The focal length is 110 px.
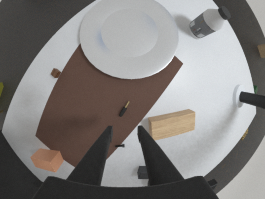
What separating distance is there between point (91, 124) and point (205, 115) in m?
0.342

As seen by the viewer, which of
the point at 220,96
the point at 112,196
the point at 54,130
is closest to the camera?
the point at 112,196

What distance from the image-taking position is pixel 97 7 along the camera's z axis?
0.668ft

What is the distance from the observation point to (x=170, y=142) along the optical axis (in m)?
0.298

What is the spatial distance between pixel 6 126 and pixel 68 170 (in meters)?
0.375

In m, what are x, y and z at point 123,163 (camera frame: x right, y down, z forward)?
(-0.025, 0.199, 0.300)

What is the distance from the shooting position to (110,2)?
0.206m

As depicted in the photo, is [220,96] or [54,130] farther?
[220,96]

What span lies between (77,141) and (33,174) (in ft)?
1.383

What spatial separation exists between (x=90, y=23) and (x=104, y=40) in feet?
0.212

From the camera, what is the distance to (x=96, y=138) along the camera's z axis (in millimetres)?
278

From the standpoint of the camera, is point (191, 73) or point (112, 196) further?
point (191, 73)

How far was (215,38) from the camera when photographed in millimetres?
254

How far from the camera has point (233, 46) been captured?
26.3 centimetres

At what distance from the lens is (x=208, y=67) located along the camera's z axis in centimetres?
26.8

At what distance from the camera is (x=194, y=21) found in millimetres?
200

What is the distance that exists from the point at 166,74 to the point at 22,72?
1.810 m

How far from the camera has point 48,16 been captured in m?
0.854

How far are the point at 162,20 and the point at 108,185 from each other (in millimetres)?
555

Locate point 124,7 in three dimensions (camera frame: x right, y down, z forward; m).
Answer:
(-0.016, -0.241, 0.219)

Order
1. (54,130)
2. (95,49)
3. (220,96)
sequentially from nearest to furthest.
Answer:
(95,49), (54,130), (220,96)

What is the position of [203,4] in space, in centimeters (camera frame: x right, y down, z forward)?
(26.6, -33.9, 22.8)
